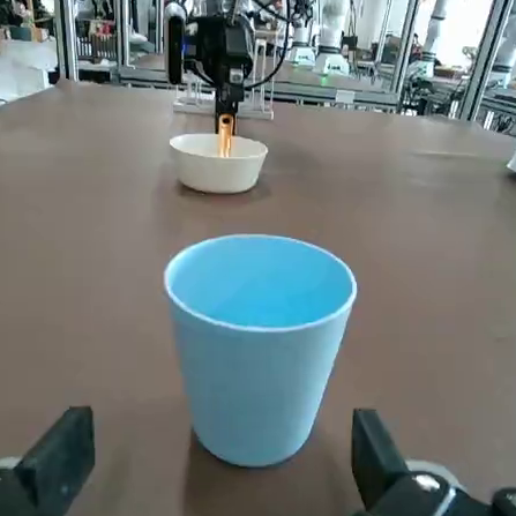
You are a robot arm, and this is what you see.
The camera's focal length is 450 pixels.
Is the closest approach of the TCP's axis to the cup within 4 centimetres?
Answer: Yes
